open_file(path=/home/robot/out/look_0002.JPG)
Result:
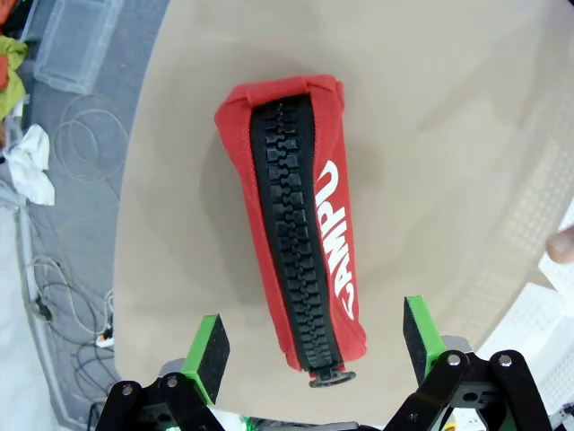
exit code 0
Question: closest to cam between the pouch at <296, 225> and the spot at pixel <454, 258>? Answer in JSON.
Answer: {"estimate": "pouch at <296, 225>"}

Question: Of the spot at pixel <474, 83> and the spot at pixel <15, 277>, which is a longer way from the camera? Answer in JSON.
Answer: {"estimate": "spot at pixel <15, 277>"}

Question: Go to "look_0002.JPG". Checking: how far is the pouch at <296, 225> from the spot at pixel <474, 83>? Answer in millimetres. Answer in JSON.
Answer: {"estimate_mm": 200}

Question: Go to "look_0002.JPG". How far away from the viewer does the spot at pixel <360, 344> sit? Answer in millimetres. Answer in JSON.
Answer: {"estimate_mm": 223}

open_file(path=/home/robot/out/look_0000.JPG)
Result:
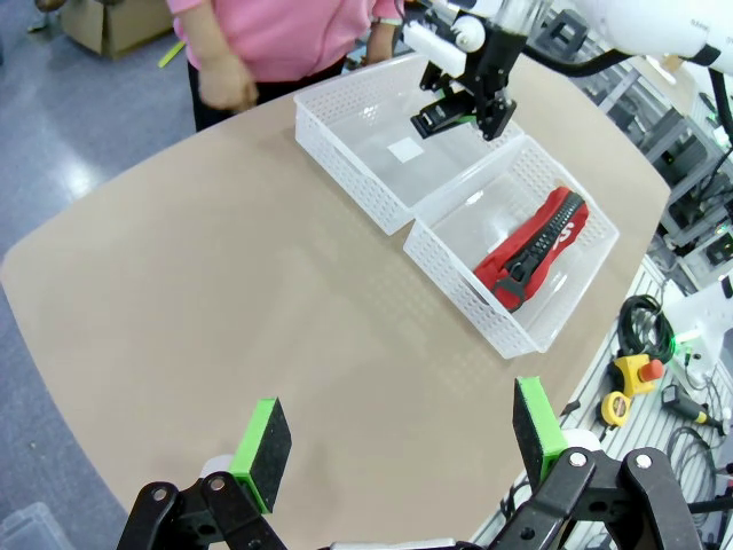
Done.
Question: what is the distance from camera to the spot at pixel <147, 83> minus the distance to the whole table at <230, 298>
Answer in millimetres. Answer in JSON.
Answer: {"estimate_mm": 1221}

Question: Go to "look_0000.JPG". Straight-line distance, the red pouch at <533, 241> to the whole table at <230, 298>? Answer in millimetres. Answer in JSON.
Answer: {"estimate_mm": 351}

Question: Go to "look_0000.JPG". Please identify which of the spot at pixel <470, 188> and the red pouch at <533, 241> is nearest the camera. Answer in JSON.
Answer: {"estimate": "red pouch at <533, 241>"}

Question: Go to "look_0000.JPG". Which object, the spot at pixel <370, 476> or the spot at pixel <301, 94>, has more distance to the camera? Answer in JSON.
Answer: {"estimate": "spot at pixel <301, 94>"}

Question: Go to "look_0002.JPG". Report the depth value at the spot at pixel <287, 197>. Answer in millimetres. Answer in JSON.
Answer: {"estimate_mm": 136}

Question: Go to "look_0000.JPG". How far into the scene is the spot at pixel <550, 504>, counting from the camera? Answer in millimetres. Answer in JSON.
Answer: {"estimate_mm": 73}

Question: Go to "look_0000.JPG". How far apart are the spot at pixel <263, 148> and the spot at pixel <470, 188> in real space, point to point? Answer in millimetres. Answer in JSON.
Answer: {"estimate_mm": 288}

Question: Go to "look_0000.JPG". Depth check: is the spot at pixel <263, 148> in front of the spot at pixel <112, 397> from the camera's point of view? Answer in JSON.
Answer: {"estimate": false}

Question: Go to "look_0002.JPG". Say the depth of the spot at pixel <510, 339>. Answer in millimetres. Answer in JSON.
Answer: {"estimate_mm": 348}

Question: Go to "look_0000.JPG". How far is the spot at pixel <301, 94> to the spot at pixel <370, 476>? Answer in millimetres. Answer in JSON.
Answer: {"estimate_mm": 453}

